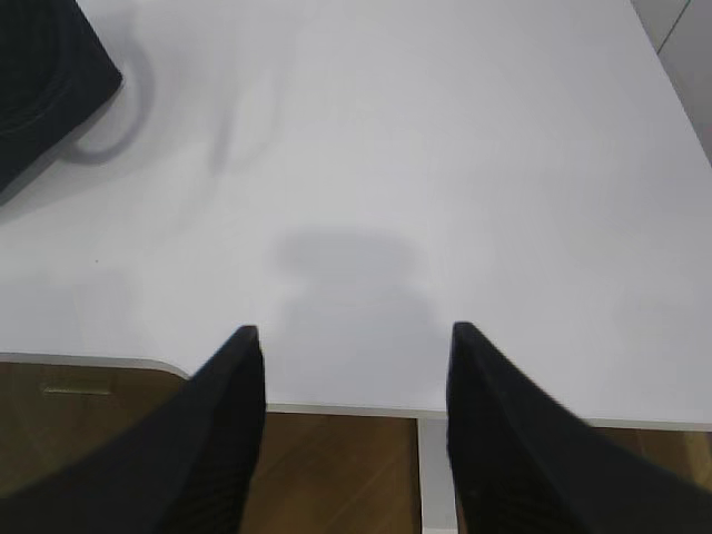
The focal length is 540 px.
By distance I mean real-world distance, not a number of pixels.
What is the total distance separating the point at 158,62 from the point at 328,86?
0.154m

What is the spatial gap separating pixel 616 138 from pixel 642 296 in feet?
0.535

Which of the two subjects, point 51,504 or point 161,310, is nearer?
point 51,504

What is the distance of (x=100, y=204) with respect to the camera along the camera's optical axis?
0.407m

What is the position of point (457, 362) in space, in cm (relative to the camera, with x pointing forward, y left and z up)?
(10.5, -1.9, -2.2)

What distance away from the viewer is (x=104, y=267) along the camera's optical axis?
0.378 metres

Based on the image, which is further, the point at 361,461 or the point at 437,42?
the point at 361,461

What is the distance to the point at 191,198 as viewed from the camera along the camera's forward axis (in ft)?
1.366

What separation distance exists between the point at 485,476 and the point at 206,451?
1.81 inches

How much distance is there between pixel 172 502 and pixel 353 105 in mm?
454

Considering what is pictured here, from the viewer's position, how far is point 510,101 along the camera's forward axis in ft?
1.667

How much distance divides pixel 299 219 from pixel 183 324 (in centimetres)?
11.4

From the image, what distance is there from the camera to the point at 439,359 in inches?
14.27

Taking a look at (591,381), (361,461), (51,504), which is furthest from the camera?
(361,461)

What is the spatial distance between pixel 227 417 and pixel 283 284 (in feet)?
0.973

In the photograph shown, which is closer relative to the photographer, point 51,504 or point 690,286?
point 51,504

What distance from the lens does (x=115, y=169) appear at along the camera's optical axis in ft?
1.395

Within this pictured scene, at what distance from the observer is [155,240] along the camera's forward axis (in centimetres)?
39.3

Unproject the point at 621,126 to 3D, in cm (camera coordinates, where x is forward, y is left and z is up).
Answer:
(50.3, -24.0, 11.1)

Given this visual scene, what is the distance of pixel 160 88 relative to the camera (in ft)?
1.565

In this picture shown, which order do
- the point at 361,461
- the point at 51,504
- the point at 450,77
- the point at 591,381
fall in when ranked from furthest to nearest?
the point at 361,461 → the point at 450,77 → the point at 591,381 → the point at 51,504

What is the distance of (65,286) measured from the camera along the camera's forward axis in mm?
368

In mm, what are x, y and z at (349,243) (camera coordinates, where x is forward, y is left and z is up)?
(407, 6, 3)
